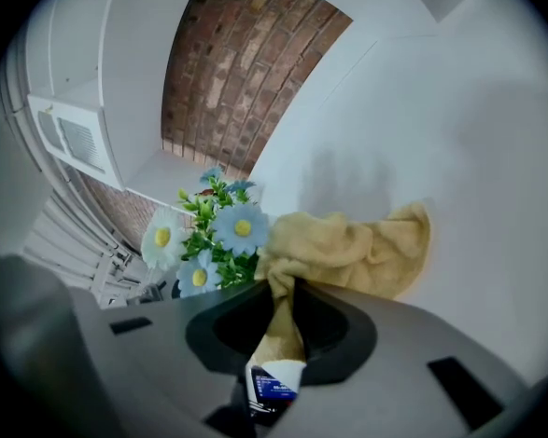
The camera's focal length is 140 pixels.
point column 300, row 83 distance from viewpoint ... 33.8 centimetres
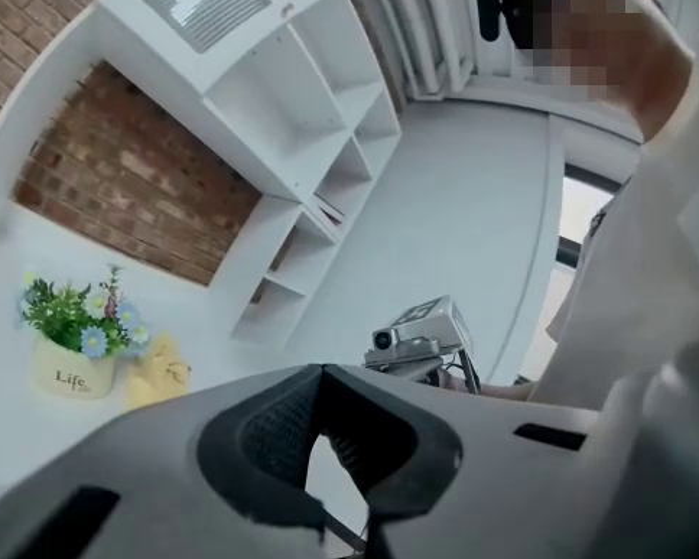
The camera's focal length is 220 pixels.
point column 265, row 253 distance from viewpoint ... 64.8 centimetres
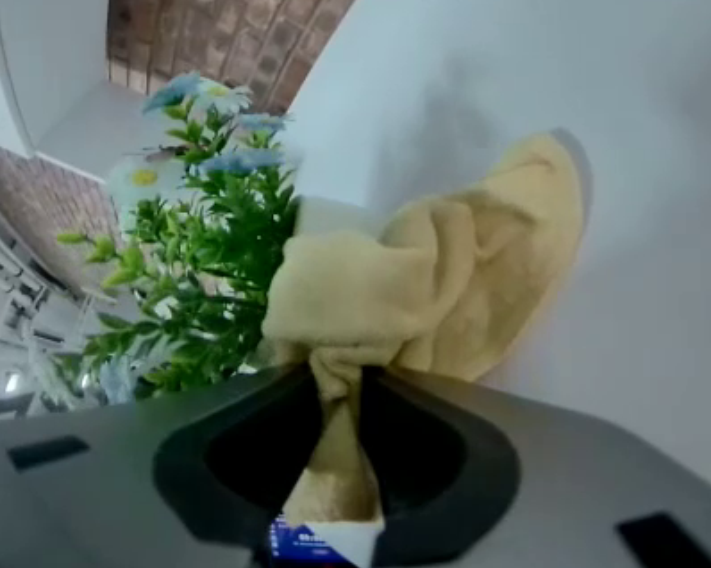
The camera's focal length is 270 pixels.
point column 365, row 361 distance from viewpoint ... 10.6 centimetres
